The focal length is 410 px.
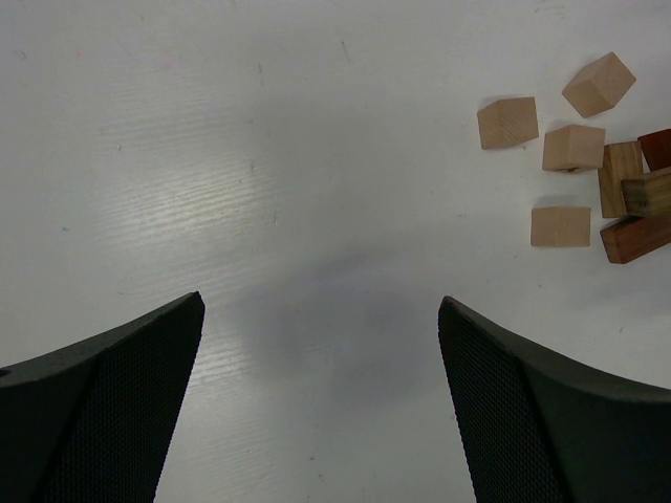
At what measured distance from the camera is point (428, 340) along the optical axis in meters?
0.320

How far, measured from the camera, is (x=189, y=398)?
292mm

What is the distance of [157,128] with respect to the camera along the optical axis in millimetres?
280

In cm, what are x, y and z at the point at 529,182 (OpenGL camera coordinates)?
(15.8, 5.8, -32.9)

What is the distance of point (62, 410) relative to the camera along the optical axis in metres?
0.075

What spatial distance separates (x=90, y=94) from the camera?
0.894ft

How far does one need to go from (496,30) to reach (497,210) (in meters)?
0.140

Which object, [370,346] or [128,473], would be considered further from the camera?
[370,346]

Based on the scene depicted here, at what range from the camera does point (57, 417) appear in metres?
0.073

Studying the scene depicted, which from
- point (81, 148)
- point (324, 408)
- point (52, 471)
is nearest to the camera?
point (52, 471)

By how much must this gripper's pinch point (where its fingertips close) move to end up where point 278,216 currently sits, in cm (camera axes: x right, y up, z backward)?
(-3.4, 4.5, -14.7)

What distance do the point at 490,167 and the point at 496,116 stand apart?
4.1 cm

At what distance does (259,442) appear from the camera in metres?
0.302

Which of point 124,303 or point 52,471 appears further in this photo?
point 124,303

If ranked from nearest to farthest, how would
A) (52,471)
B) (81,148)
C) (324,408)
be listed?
1. (52,471)
2. (81,148)
3. (324,408)

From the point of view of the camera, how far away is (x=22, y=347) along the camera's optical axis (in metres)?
0.273

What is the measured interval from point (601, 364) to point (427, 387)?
0.520 ft

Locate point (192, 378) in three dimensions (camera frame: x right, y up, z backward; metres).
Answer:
(-0.101, -0.089, -0.292)

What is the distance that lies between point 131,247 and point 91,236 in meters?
0.027

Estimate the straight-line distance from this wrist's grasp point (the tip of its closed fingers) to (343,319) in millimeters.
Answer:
162

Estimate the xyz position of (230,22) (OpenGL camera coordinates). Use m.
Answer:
(-0.073, 0.163, -0.285)

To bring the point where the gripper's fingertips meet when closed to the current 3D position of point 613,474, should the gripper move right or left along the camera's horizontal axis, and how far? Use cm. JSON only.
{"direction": "right", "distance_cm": 4.6}

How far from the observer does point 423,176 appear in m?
0.314

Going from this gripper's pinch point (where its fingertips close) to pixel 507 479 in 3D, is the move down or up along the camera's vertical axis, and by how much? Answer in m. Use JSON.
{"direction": "down", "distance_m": 0.031}

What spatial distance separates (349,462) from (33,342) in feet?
0.791

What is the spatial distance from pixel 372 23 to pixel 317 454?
32.6 cm

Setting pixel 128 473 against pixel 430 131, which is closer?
pixel 128 473
